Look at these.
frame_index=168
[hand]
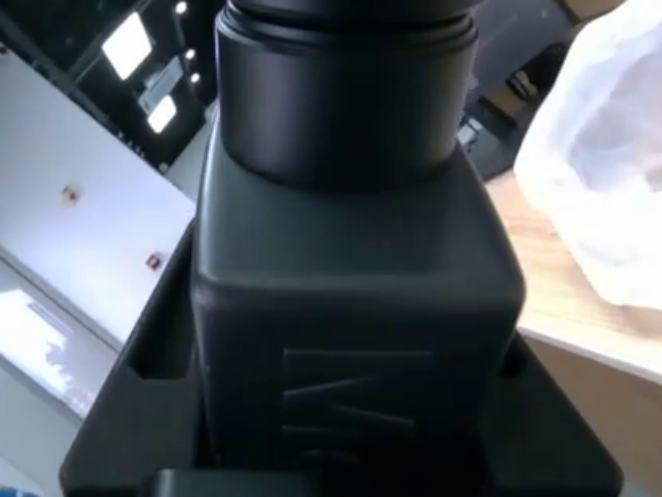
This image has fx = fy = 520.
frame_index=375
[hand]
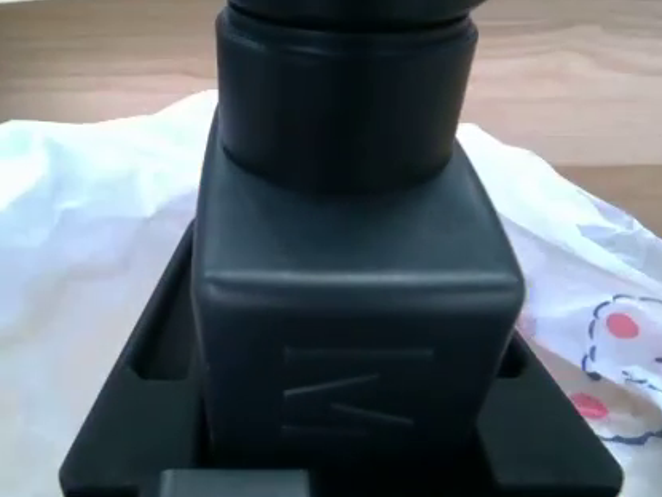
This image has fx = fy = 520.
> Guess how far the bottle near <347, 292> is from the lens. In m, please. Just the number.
0.056
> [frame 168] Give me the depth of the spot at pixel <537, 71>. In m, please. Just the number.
0.978
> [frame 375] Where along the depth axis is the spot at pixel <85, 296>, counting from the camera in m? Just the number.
0.163
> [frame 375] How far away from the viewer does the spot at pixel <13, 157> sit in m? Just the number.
0.121
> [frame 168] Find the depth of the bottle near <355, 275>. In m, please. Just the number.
0.057
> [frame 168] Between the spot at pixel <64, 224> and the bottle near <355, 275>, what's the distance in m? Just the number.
3.284
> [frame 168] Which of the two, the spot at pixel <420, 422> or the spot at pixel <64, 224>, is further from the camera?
spot at pixel <64, 224>
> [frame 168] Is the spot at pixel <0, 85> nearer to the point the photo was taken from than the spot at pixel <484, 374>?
no
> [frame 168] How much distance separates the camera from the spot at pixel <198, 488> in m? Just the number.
0.061
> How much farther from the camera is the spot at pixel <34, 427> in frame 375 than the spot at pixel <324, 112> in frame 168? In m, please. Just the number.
0.090
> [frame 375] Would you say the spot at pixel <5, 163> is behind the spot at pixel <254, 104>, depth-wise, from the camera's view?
yes
